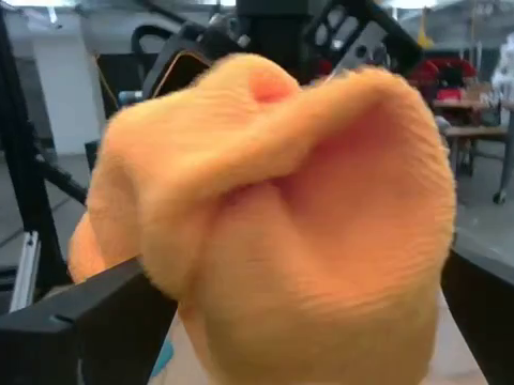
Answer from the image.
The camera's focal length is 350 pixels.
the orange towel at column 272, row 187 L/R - Left.
